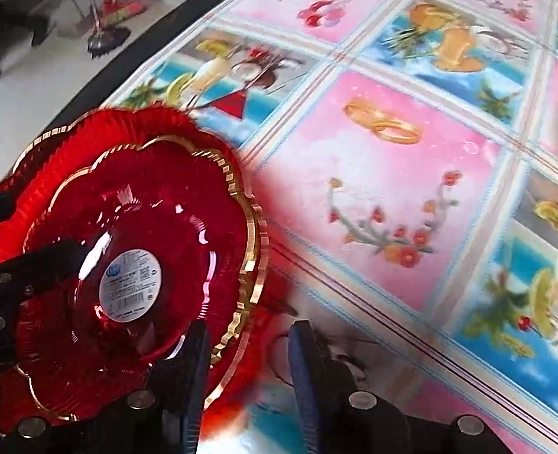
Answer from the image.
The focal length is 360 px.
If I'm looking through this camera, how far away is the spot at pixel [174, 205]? 205 millimeters.
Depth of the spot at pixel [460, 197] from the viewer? 198 millimeters.
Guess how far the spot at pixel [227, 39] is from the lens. 288 millimeters.
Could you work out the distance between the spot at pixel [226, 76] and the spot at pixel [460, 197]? 191 millimeters.
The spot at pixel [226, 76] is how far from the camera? 266 millimeters.
